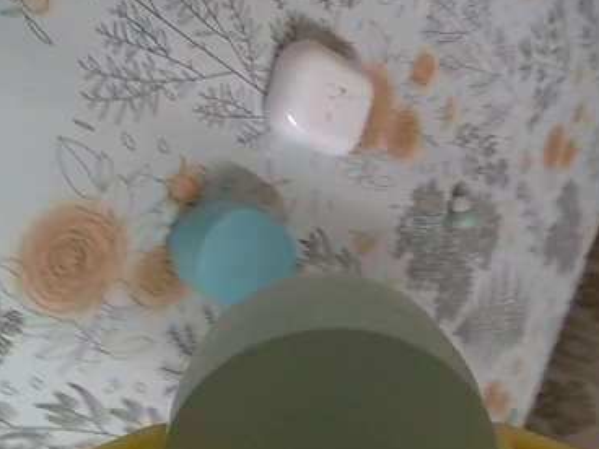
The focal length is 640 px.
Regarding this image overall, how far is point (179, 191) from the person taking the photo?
0.257 metres

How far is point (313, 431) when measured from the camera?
0.069 meters

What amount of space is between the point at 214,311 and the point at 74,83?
0.396 feet

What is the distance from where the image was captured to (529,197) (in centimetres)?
53.6

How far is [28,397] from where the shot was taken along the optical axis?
0.231 m

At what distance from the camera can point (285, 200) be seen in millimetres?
307

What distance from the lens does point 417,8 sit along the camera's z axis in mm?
347

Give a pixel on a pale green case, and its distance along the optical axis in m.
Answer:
(334,405), 0.070 m

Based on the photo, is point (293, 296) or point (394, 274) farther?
point (394, 274)

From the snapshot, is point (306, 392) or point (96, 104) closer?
point (306, 392)

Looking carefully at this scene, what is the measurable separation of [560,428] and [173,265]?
2.035 ft

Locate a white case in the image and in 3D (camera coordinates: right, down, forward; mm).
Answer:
(319, 96), at (9, -55, 274)

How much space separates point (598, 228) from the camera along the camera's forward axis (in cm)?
70.8

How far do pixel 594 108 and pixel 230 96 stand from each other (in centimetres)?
46.6

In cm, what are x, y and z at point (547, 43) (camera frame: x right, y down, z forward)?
(19.2, -14.1, 48.5)

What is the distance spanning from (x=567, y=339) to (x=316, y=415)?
0.762m

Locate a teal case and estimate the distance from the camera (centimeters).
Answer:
(231,251), 25.2 centimeters

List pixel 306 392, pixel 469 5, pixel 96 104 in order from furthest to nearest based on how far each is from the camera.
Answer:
pixel 469 5 > pixel 96 104 > pixel 306 392

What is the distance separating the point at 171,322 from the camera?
27.2 centimetres

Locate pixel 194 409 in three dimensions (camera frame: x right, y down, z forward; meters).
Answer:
(-0.012, 0.020, 0.070)
